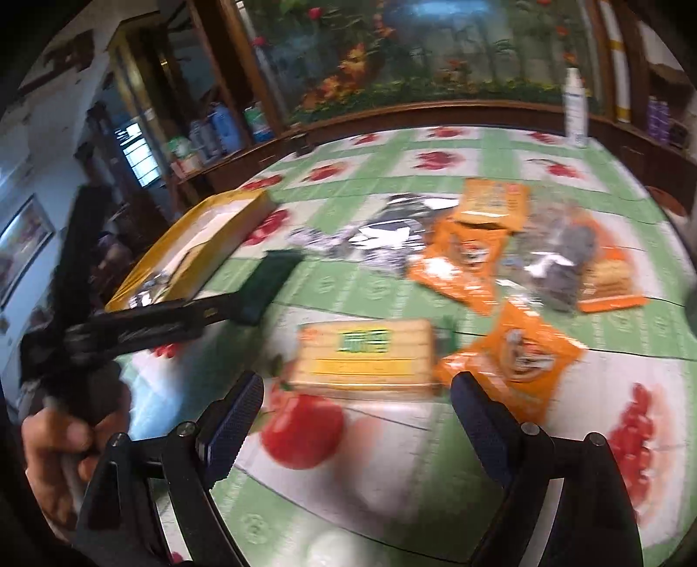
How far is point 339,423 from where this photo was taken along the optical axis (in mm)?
148

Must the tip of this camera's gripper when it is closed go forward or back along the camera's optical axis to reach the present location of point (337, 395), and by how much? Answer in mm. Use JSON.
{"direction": "forward", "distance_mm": 28}

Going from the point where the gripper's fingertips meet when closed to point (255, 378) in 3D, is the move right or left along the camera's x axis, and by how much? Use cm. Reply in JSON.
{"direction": "left", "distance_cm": 4.2}

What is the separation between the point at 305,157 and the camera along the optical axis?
605mm

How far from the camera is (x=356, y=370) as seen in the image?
0.15 m

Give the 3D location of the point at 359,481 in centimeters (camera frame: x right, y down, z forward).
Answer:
(0.2, 9.7, 12.1)

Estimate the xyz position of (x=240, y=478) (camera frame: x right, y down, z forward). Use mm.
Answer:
(-74, 115, 134)

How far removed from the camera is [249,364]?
7.81 inches

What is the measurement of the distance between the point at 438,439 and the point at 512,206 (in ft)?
0.71

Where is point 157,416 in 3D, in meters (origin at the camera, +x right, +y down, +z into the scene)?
(-0.185, 0.108, 0.182)

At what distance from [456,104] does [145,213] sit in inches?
153.52

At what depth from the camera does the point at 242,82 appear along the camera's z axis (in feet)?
3.85

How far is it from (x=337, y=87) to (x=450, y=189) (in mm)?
1226

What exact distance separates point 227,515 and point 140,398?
172 mm

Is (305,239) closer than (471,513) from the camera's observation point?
No

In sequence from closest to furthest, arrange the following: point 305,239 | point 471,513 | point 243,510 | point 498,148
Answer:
point 471,513, point 243,510, point 305,239, point 498,148

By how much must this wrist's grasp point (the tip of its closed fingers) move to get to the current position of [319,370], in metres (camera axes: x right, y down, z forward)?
(-0.023, 0.005, 0.027)

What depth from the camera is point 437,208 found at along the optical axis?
25.0 cm

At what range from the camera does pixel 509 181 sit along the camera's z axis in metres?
0.28

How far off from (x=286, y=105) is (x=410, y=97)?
0.73 metres

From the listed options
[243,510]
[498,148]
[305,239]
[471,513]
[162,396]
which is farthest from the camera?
[498,148]

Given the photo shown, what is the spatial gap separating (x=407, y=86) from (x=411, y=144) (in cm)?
89.3

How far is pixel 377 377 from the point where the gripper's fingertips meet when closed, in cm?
1.8

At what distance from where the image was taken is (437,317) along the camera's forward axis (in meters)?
0.18

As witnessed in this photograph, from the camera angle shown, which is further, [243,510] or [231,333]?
[231,333]

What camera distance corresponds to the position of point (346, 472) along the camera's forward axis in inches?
4.97

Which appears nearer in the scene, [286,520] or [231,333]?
[286,520]
